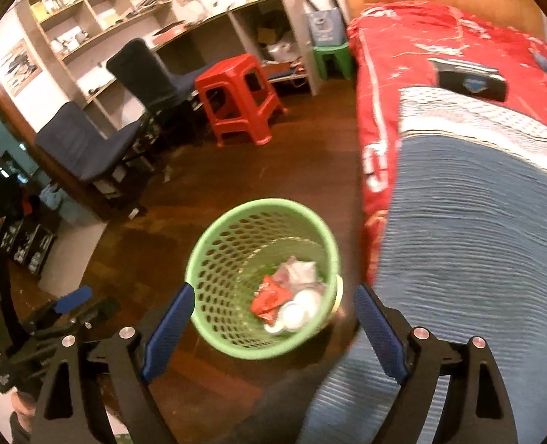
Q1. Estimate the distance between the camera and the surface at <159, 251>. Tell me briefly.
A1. Approximately 1041 millimeters.

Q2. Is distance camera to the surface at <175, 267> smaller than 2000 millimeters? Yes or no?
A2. Yes

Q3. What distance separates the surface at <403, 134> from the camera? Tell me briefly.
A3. 277 millimeters, roughly.

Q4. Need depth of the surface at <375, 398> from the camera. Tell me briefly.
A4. Close to 116 millimeters.

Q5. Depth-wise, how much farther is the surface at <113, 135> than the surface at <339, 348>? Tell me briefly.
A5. That's about 537 millimeters.

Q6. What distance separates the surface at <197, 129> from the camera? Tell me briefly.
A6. Depth: 1462 millimeters.

